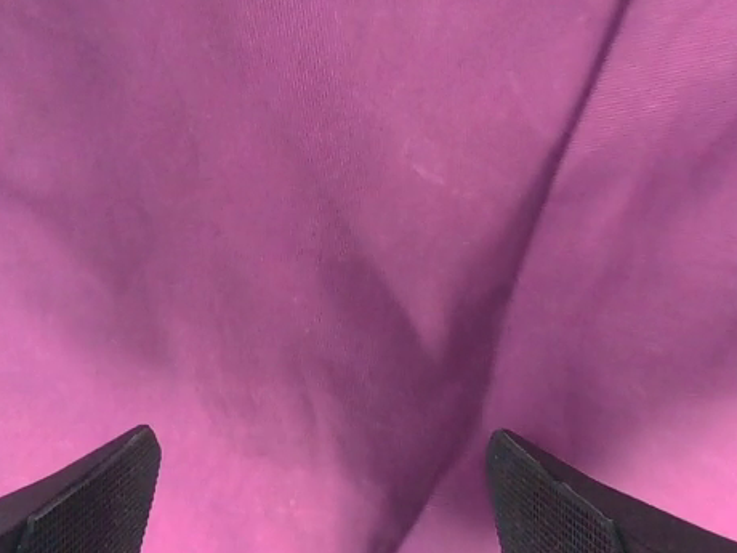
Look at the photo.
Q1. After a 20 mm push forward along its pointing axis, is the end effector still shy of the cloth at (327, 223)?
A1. yes

